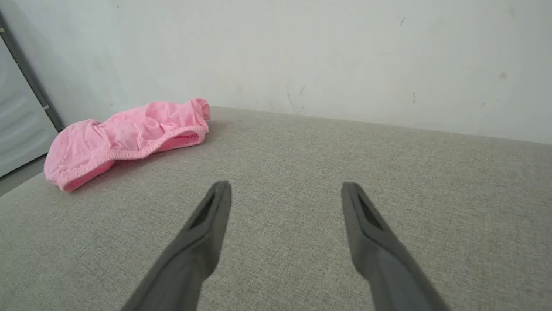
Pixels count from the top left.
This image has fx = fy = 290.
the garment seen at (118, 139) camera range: 0.400 metres.
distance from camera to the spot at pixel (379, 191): 0.270 metres.
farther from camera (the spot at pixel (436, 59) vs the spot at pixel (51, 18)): The spot at pixel (51, 18).
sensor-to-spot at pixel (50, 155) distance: 0.448 metres.
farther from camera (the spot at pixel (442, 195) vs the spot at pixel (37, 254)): The spot at pixel (37, 254).
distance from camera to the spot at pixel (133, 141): 0.407 metres.
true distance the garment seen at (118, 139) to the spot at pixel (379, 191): 0.342 metres.
